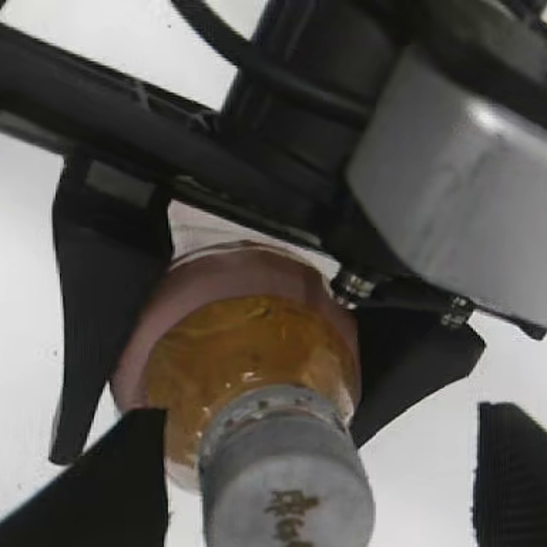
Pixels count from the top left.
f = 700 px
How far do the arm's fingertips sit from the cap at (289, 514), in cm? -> 1.1
